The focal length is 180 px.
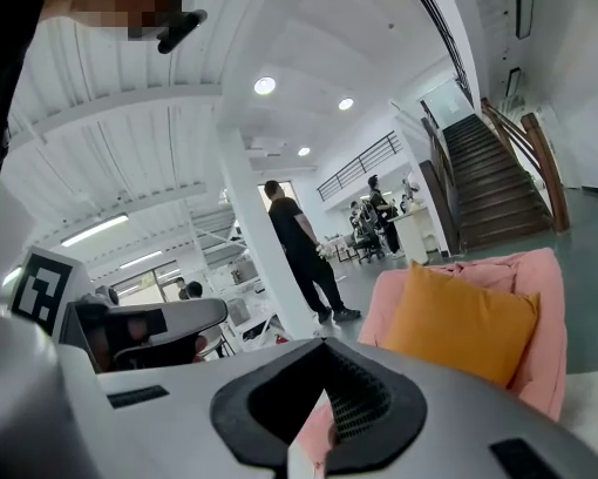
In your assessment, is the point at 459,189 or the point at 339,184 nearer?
the point at 459,189

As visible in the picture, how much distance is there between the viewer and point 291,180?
8.03m

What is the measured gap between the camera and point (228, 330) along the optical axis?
2.58 m

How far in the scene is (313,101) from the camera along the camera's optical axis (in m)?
4.73

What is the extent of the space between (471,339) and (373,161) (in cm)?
704.2

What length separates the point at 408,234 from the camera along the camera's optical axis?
6.807ft

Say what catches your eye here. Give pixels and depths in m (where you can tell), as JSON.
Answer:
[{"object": "pink chair", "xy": [551, 316]}, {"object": "orange cushion", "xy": [463, 322], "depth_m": 0.274}]

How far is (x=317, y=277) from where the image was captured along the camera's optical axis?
5.636 feet

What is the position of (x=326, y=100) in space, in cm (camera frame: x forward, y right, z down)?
(478.6, 72.8, -438.1)

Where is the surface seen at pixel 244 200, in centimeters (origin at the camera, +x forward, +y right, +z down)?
(165.0, -51.4, -36.9)

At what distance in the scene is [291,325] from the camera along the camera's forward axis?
5.111 ft

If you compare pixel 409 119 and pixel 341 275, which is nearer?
pixel 409 119

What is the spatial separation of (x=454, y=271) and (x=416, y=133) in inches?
120.49

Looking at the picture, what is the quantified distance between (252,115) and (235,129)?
3.68 meters

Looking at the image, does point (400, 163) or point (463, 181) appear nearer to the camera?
point (463, 181)

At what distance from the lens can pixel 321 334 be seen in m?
1.57

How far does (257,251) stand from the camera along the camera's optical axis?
5.229 ft

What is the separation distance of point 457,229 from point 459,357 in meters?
2.42
